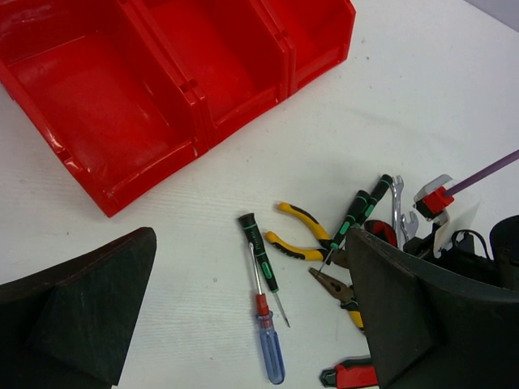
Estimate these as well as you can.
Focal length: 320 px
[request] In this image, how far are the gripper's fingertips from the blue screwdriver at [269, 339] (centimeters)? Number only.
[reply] 25.0
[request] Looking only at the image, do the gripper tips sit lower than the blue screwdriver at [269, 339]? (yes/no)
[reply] No.
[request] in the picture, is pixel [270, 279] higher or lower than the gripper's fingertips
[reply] Lower.
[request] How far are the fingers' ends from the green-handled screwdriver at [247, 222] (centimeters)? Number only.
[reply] 21.0
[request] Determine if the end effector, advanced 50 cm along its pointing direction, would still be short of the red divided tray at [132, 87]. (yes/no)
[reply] No.
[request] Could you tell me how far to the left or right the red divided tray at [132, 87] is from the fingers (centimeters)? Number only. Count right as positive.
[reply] -13.0
